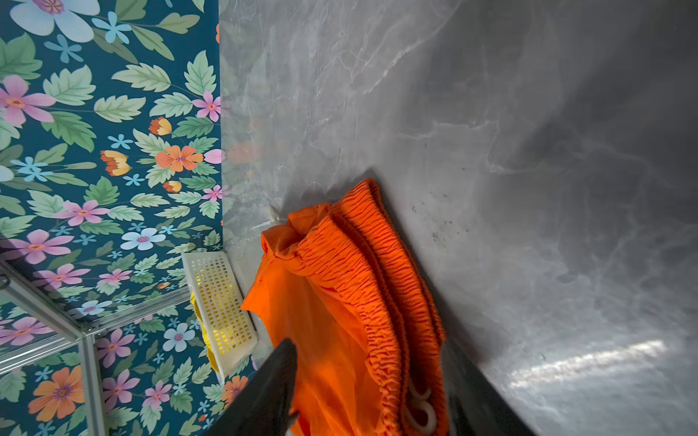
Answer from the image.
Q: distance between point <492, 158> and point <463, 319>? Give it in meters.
0.098

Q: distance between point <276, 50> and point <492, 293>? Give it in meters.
0.290

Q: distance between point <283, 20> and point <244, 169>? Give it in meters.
0.259

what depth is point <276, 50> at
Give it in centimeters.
25.9

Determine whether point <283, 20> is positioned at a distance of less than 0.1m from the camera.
No

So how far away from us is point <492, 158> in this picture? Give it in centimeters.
12.5

